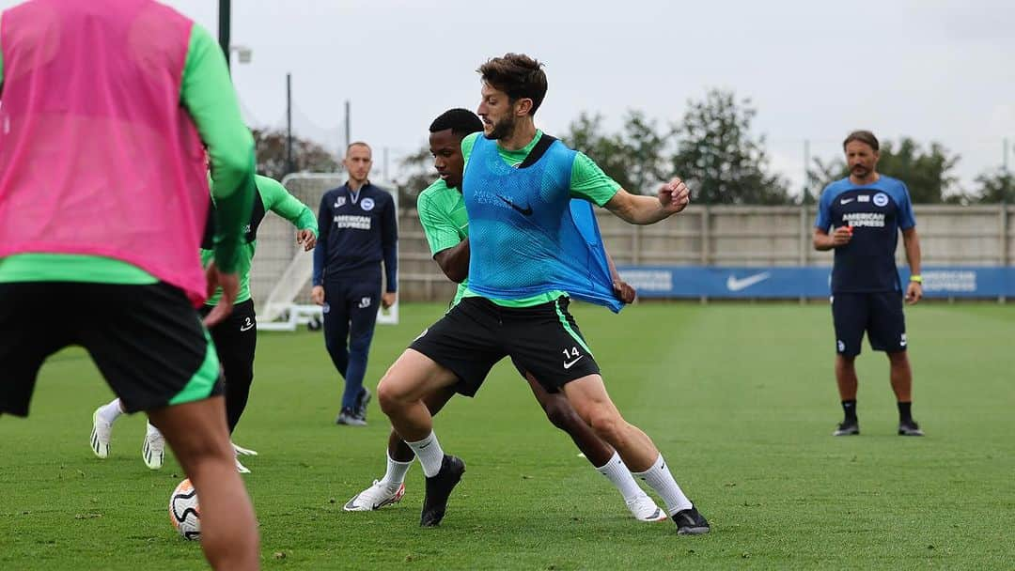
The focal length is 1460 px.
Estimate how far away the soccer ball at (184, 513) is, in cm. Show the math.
Edge pixels: (184, 479), (189, 540)
Physical span ≈ 25.1 cm
Span in pixels = √((189 - 184)² + (540 - 479)²) = 61 px
Depth = focal length × physical span / span in pixels = 1460 × 25.1 / 61 = 600.8 cm
